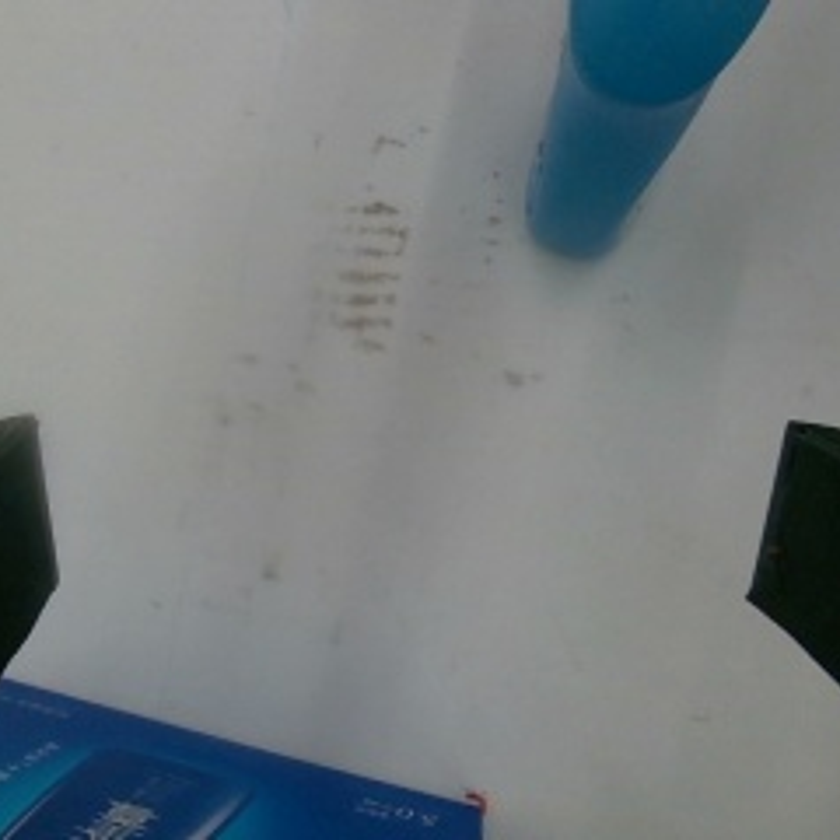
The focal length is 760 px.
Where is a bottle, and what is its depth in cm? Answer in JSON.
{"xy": [649, 47], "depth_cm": 19.4}
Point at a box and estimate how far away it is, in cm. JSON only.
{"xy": [71, 768], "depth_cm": 28.7}
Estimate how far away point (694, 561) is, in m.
0.322
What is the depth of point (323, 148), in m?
0.370
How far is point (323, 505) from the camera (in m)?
0.353
